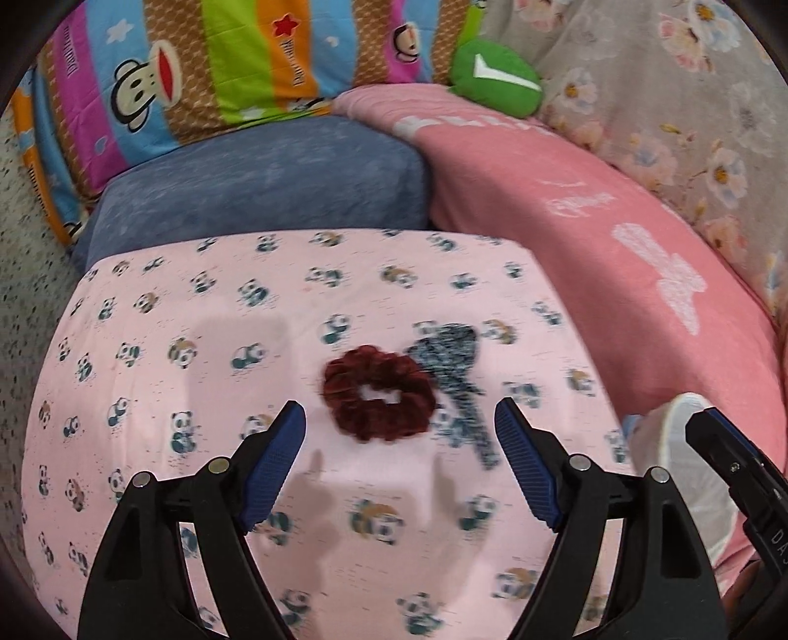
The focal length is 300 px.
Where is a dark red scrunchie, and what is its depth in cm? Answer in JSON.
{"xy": [362, 418], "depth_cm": 18.9}
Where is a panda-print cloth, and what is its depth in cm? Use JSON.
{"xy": [179, 349], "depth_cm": 21.9}
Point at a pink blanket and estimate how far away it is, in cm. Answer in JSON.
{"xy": [644, 287], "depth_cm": 31.4}
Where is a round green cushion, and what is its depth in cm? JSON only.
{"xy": [488, 74], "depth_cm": 74.4}
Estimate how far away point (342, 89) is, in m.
0.677
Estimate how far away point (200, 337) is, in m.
0.230
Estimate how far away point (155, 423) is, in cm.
17.5
